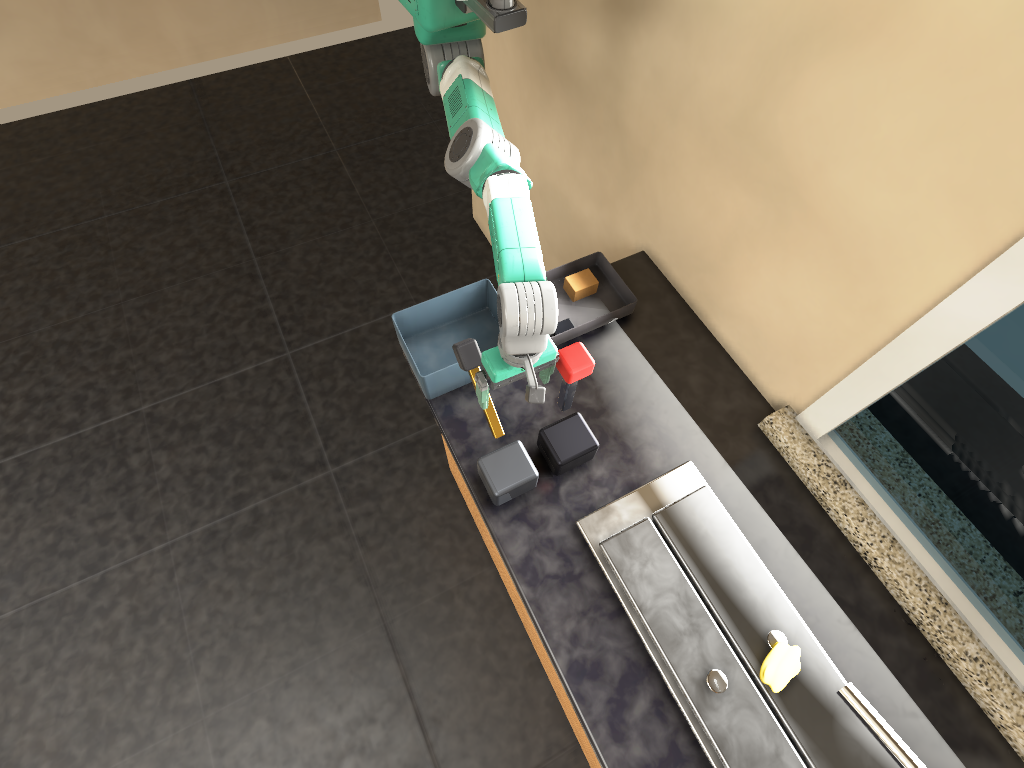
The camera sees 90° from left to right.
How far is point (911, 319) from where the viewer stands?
2.611 feet

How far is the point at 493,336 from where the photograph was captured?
1228 mm

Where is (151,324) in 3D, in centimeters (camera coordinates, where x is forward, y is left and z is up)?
(228.1, 162.0, 26.7)

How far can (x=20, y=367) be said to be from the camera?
2.161 metres

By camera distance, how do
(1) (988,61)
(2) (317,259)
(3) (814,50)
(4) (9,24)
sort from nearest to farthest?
(1) (988,61) < (3) (814,50) < (2) (317,259) < (4) (9,24)

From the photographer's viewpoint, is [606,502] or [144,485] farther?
[144,485]

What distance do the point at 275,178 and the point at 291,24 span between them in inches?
52.15

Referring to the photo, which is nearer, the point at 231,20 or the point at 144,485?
the point at 144,485

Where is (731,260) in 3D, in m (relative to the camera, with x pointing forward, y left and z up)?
(1.096, -0.474, 0.267)

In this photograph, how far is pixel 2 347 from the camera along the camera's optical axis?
2.204 meters

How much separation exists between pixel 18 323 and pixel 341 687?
2161mm

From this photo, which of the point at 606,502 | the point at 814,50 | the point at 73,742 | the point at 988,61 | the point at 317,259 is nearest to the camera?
the point at 988,61

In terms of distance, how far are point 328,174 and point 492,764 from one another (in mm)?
2773

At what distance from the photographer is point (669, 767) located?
842mm

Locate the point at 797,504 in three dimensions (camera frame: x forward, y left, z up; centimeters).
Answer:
(105.8, -59.5, -25.1)

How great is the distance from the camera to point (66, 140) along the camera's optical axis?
283.4cm

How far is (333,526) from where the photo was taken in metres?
1.888

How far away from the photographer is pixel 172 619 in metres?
1.728

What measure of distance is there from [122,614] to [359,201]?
2057 millimetres

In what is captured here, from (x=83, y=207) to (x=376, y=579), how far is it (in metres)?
2.476

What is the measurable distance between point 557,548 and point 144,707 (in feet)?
5.117

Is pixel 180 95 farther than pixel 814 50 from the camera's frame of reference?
Yes

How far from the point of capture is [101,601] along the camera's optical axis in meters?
1.747
